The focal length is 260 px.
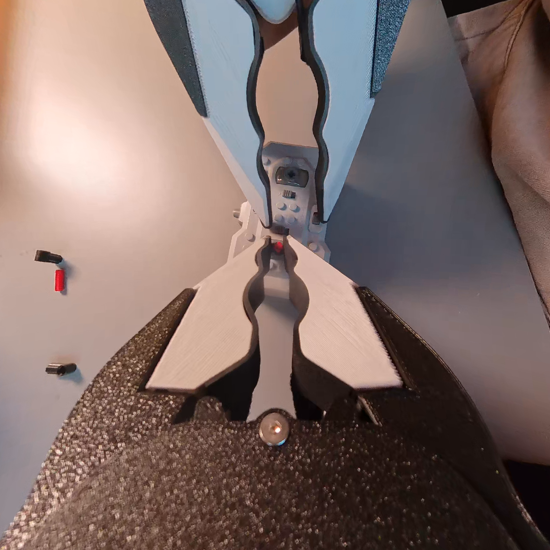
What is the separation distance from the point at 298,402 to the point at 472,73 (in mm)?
302

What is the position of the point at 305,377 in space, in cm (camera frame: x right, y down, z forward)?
(0.9, 2.9, 7.4)

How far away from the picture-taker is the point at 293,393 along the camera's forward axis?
0.591 ft

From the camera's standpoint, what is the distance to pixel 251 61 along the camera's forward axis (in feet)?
0.324

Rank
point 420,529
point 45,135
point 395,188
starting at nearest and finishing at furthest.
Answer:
point 420,529 < point 395,188 < point 45,135

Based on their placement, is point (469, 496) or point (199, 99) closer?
point (469, 496)

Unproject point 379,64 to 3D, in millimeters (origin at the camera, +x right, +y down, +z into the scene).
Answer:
(43, -86, 101)

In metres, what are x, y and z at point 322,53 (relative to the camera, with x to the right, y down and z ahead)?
(0.019, -0.088, 0.098)

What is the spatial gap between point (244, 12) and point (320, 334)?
0.382 ft

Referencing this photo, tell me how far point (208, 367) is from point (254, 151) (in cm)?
9.7

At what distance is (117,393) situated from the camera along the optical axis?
0.211 feet

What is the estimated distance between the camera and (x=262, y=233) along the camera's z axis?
0.526ft

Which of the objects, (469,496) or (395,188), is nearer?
(469,496)

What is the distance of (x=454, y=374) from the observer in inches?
6.93

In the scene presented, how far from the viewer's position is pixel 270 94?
0.211 m

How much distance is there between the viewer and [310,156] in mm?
164

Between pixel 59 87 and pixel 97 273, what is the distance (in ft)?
0.556

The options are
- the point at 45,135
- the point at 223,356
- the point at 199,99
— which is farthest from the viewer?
the point at 45,135

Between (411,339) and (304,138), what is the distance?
183 millimetres

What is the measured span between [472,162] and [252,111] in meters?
0.185

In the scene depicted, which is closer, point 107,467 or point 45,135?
point 107,467

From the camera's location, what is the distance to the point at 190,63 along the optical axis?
0.327 feet

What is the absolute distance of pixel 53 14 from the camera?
0.757 ft
